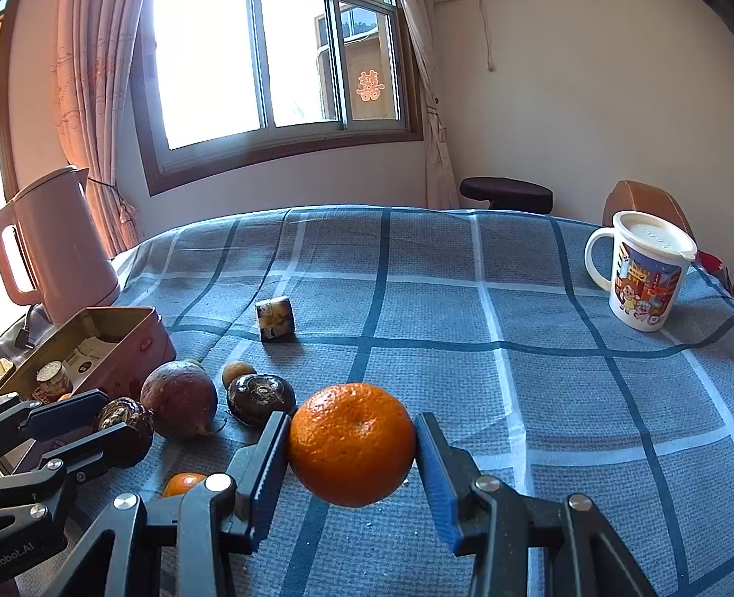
Say the depth of the spot at pixel [465, 439]. Tell me briefly.
That's 0.168 meters.

Is there an orange in view? Return a boolean.
True

checking depth order, the spot at pixel [296, 139] or the spot at pixel [146, 482] nearer the camera? Tell me briefly.
The spot at pixel [146, 482] is closer to the camera.

